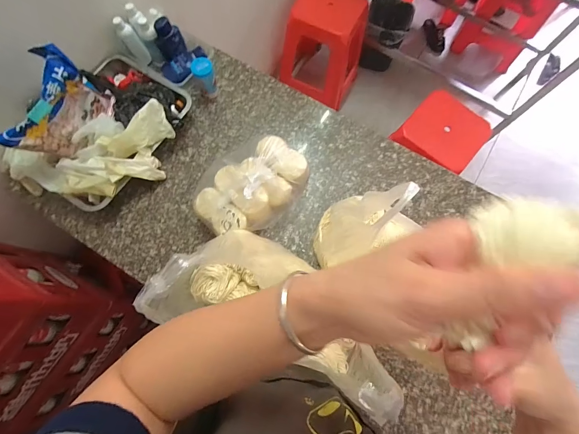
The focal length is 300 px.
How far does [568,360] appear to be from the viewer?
140.1cm

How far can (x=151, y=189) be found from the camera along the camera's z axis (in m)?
0.691

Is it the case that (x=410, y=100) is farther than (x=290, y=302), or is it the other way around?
(x=410, y=100)

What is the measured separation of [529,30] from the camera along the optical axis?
1.450 metres

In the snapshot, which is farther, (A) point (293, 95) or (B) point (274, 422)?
(A) point (293, 95)

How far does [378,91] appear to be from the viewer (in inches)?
68.50

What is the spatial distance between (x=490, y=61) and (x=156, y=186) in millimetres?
1922

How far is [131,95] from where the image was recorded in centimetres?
68.4

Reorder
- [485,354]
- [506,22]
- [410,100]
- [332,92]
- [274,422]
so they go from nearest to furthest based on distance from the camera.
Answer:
[485,354] → [274,422] → [332,92] → [410,100] → [506,22]

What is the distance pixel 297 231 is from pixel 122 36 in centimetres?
61.6

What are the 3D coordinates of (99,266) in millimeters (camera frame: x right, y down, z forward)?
(-813, 214, 1275)

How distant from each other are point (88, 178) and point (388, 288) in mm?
682

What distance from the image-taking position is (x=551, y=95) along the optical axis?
1903 millimetres

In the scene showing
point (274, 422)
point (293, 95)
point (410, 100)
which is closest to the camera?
point (274, 422)

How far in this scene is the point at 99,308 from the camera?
0.865m

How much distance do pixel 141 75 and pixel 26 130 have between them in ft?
0.961

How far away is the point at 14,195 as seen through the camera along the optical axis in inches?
30.50

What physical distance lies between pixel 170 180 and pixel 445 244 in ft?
2.204

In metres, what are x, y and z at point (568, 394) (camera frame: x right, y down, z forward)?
(0.200, 0.127, 0.213)

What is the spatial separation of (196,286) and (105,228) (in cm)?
27.2

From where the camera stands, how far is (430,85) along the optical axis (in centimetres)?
153.7

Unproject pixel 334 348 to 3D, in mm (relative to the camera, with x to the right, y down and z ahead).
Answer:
(82, 238, 540)
